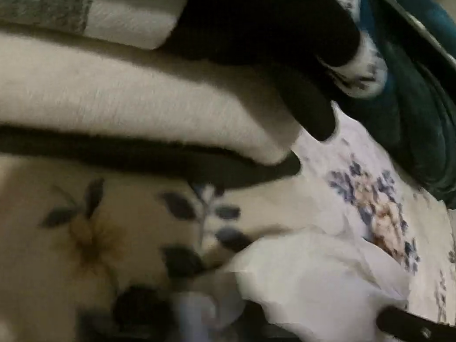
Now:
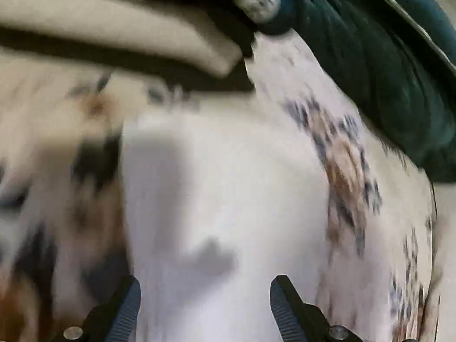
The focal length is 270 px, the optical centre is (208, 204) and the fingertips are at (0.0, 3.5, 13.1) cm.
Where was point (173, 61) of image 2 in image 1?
[203, 150]
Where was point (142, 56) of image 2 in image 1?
[155, 146]
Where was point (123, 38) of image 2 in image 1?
[122, 121]
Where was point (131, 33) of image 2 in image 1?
[136, 111]
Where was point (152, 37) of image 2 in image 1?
[172, 116]
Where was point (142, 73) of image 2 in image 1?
[155, 173]
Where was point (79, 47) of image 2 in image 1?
[51, 140]
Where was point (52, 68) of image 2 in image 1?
[13, 176]
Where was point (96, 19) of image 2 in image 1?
[70, 91]
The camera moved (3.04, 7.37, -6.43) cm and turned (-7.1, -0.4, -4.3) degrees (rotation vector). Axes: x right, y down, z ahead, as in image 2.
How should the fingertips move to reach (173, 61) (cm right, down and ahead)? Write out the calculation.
In image 1: (203, 150)
Lens distortion: too large to triangulate
Estimated depth ≈ 20.0 cm
Right of the camera ≈ -3.0 cm
Down from the camera ≈ -11.9 cm
Offset = (right, down, depth) - fingertips = (-3.0, -11.9, 20.0) - (0.0, 3.5, 13.1) = (-3.0, -15.4, 6.9) cm
Between the fingers? no
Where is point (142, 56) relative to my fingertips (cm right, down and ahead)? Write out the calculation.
In image 1: (155, 146)
Lens distortion: too large to triangulate
Estimated depth ≈ 18.8 cm
Right of the camera ≈ -5.4 cm
Down from the camera ≈ -11.9 cm
Offset = (right, down, depth) - fingertips = (-5.4, -11.9, 18.8) - (0.0, 3.5, 13.1) = (-5.4, -15.4, 5.7) cm
Between the fingers? no
